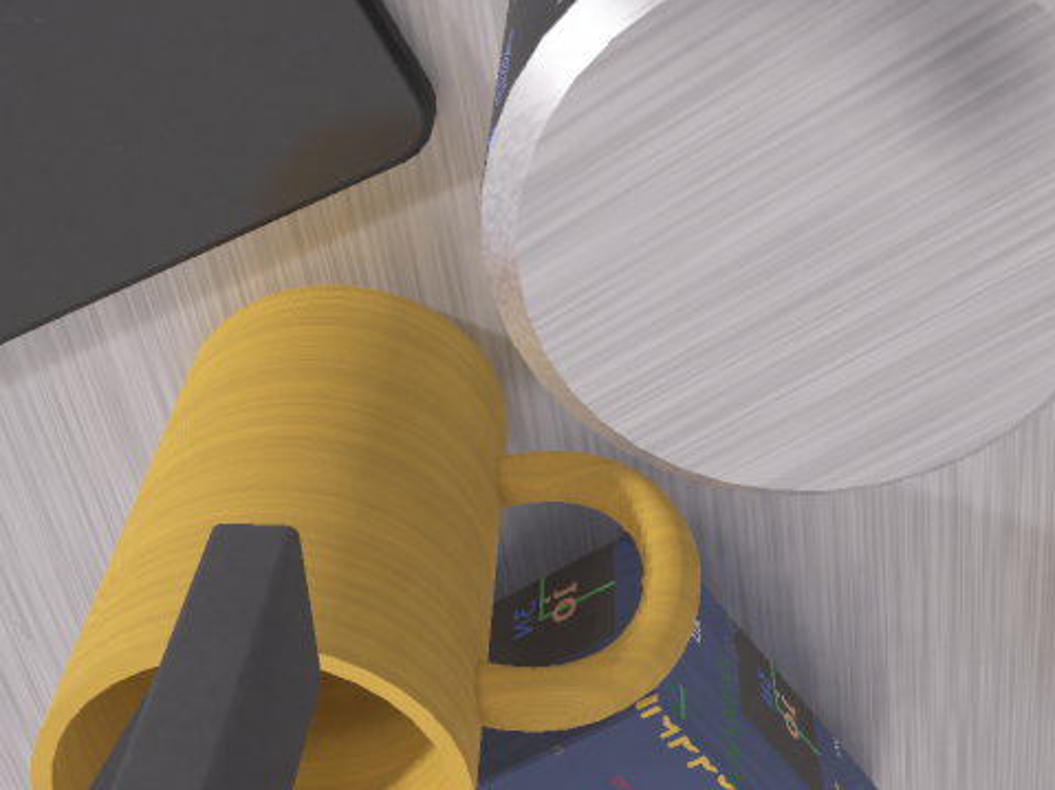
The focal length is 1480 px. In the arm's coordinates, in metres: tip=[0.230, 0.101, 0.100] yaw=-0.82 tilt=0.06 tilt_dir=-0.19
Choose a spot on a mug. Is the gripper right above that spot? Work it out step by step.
Mug: at (384, 544)
Where the gripper would land: (736, 293)
Offset right in the image ≈ -0.049 m
Offset up in the image ≈ -0.072 m
Image right, in the arm's axes = (cos(yaw), sin(yaw)) = (cos(-0.82), sin(-0.82)) = (0.682, -0.731)
Image up, in the arm's axes = (-sin(yaw), cos(yaw)) = (0.731, 0.682)
Move = offset right · image right + offset up · image up = -0.049 · (0.682, -0.731) + (-0.072) · (0.731, 0.682) = (-0.086, -0.013) m
Target = tip + move = (0.230, 0.101) + (-0.086, -0.013) = (0.144, 0.088) m
Length of the move = √((-0.086)² + (-0.013)²) = 0.087 m
Lined up (within 0.02 m)? 0.087 ≥ 0.02, so no
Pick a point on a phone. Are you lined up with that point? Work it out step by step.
Phone: at (36, 102)
Where the gripper would land: (736, 293)
Offset right in the image ≈ -0.113 m
Offset up in the image ≈ -0.024 m (measured in the arm's xy plane; from this camera angle, the point appears above the landing spot)
Image right, in the arm's axes = (cos(yaw), sin(yaw)) = (cos(-0.82), sin(-0.82)) = (0.682, -0.731)
Image up, in the arm's axes = (-sin(yaw), cos(yaw)) = (0.731, 0.682)
Move = offset right · image right + offset up · image up = -0.113 · (0.682, -0.731) + (-0.024) · (0.731, 0.682) = (-0.095, 0.066) m
Target = tip + move = (0.230, 0.101) + (-0.095, 0.066) = (0.135, 0.167) m
Length of the move = √((-0.095)² + 0.066²) = 0.116 m
Lined up (within 0.02 m)? 0.116 ≥ 0.02, so no
